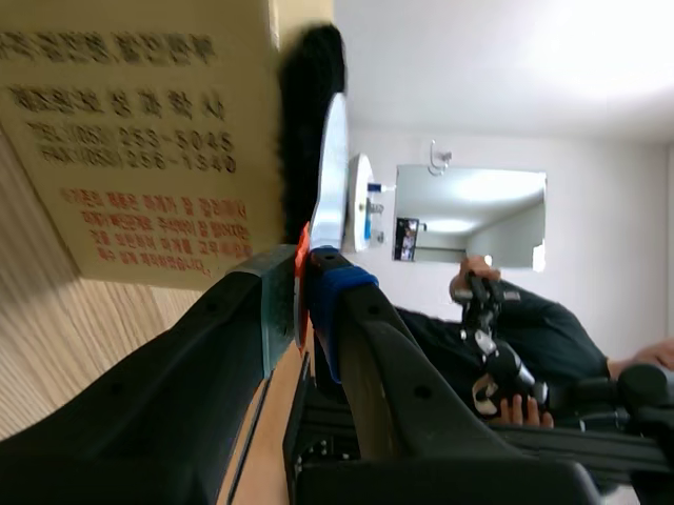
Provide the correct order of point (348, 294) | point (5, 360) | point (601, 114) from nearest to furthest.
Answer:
point (348, 294)
point (5, 360)
point (601, 114)

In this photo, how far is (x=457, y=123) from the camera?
2.257m

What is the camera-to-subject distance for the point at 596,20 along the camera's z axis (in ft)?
4.551

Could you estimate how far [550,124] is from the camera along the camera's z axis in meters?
2.149

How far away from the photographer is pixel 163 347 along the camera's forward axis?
7.2cm

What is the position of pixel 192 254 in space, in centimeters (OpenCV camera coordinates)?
(-5.9, 0.2, 16.2)

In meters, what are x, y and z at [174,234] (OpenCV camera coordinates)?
(-0.065, -0.006, 0.157)

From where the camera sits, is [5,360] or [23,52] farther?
[5,360]

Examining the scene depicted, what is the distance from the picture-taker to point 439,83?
189.0 cm

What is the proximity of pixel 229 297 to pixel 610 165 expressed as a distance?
8.886 feet

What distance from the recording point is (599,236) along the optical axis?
2.282 meters

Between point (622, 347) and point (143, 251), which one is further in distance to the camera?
point (622, 347)

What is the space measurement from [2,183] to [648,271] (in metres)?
2.761

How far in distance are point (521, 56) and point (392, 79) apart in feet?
1.815

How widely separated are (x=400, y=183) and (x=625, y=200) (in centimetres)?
125.6

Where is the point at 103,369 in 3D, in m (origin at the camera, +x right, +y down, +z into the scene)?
(-0.121, 0.060, 0.205)

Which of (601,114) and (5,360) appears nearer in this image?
(5,360)

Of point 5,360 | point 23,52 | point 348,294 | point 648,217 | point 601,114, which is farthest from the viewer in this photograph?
point 648,217

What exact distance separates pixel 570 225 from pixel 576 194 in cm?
18.2

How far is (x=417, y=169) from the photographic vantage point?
8.260 feet

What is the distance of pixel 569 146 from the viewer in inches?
91.08

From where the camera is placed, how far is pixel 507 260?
2.536 m

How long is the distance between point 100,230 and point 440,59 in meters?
1.802
